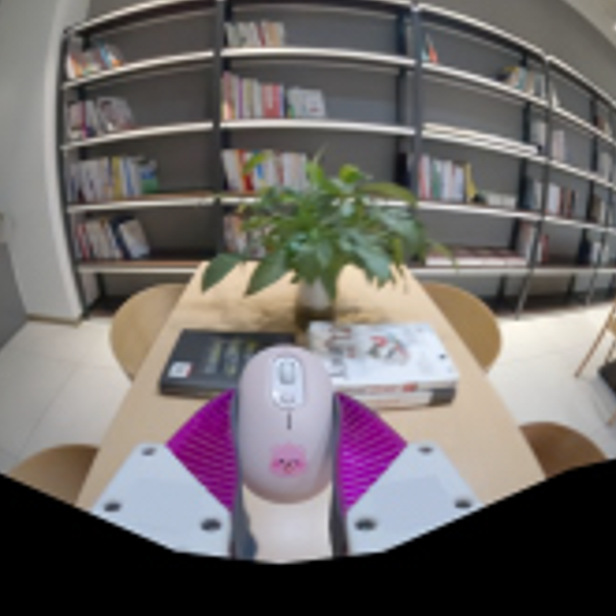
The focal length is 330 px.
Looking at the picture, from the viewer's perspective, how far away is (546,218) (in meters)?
1.87

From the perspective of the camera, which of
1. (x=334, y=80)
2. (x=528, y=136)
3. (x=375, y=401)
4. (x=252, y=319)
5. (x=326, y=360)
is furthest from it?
(x=528, y=136)

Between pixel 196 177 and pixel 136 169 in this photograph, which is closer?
pixel 136 169

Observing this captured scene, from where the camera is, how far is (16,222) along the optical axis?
1.52 meters

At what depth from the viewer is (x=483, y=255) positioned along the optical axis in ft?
6.94

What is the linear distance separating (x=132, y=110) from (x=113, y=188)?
1.825 ft

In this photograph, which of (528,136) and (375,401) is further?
(528,136)

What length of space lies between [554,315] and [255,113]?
2.90m

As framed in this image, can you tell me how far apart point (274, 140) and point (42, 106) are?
1.58m

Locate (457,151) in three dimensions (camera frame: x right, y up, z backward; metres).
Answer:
(1.056, 1.034, -1.888)

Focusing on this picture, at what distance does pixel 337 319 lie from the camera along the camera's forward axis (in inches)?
31.53

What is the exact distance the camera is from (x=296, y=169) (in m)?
1.79

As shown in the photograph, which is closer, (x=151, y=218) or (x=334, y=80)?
(x=334, y=80)

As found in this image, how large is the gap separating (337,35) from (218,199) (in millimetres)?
1312

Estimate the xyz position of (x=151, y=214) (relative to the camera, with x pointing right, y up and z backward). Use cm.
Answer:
(-108.8, 63.2, -202.0)

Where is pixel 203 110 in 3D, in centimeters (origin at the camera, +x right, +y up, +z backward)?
(-63.5, 121.5, -167.9)

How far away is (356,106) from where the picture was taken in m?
1.73

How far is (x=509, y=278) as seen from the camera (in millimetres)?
2408

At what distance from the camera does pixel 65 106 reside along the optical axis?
4.457 feet

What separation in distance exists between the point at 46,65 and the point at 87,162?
2.644ft

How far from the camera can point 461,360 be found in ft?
2.16

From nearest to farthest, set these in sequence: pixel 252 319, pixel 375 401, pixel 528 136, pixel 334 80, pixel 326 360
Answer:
1. pixel 375 401
2. pixel 326 360
3. pixel 252 319
4. pixel 334 80
5. pixel 528 136

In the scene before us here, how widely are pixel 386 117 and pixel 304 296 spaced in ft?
5.43
